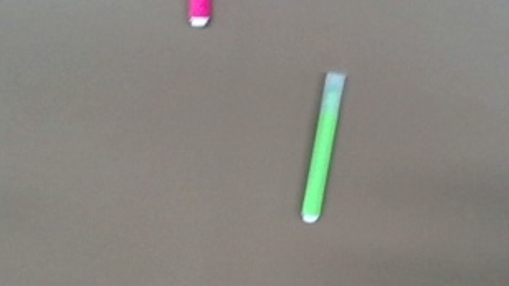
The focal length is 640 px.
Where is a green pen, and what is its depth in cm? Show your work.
Position in the image: (336, 80)
Opposite edges: (309, 222), (336, 73)
Apparent size = √((336 - 309)² + (222 - 73)²) = 151 px
True size ≈ 13.6 cm
Depth = focal length × true size / apparent size = 640 × 13.6 / 151 = 57.6 cm
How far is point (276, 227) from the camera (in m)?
0.583
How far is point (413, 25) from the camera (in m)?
0.540
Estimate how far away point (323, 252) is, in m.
0.587
